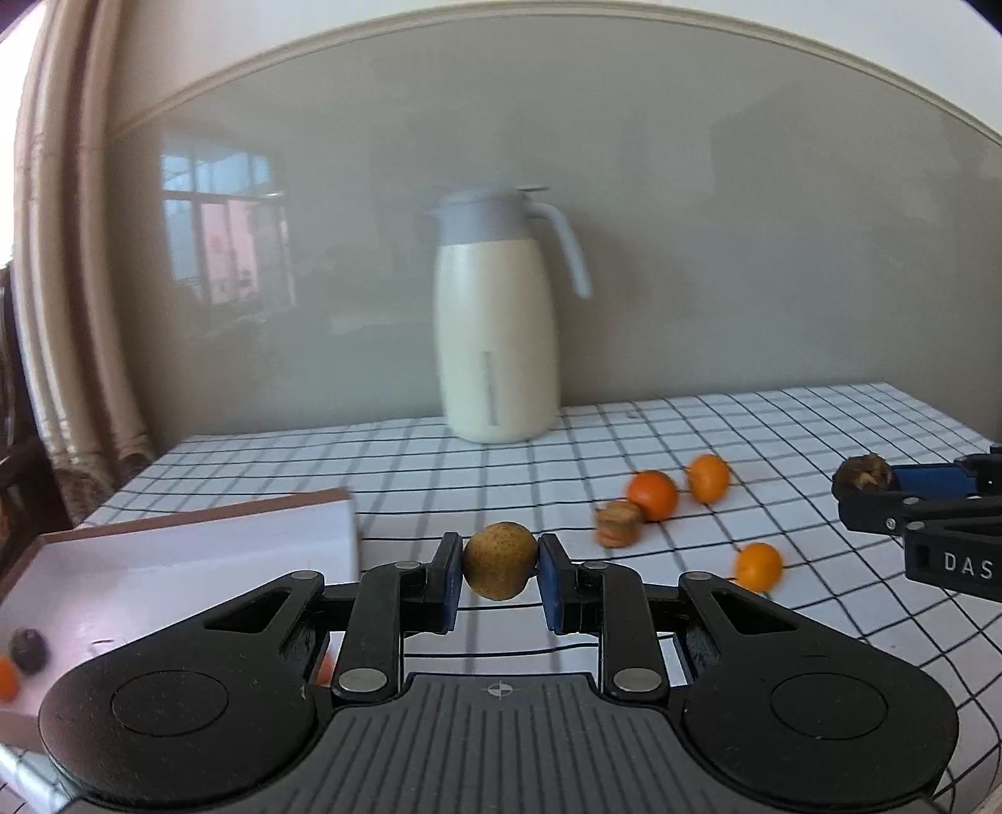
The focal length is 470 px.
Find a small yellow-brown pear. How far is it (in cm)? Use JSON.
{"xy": [500, 561], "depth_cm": 14.0}
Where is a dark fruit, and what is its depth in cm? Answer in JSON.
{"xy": [863, 473], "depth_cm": 17.1}
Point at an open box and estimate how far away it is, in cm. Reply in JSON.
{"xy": [188, 564], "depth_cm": 31.9}
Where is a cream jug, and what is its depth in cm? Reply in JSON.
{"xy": [498, 326], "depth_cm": 46.4}
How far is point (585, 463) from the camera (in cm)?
45.6
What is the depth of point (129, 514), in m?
0.400
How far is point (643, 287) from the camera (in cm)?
56.6
